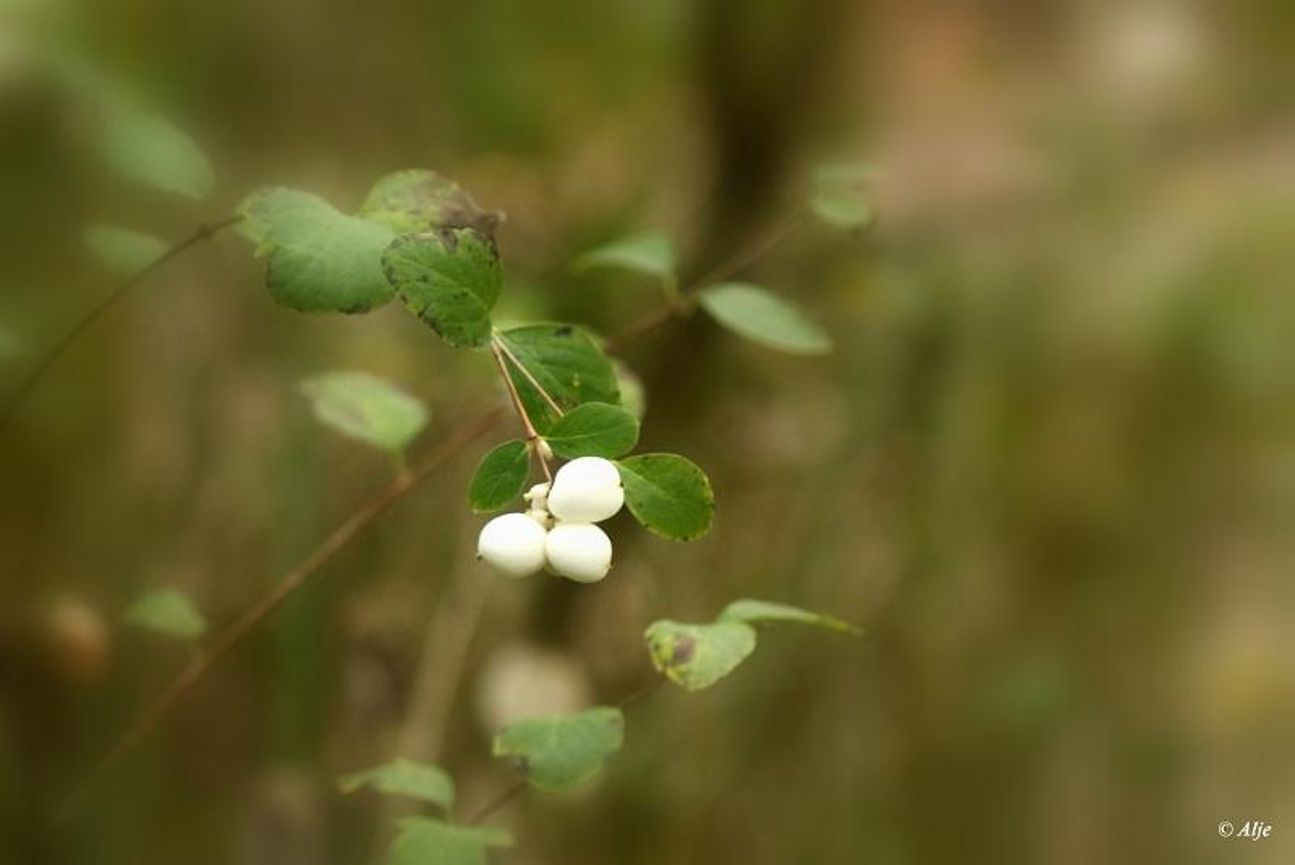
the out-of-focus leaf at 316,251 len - 2.5 centimetres.
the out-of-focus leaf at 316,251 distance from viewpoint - 27.1 centimetres.
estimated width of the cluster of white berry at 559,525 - 2.1 centimetres.
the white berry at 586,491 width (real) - 1.0 centimetres.
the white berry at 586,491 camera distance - 25.9 centimetres.
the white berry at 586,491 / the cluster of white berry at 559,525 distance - 1.0 centimetres.
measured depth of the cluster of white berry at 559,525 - 26.7 centimetres.
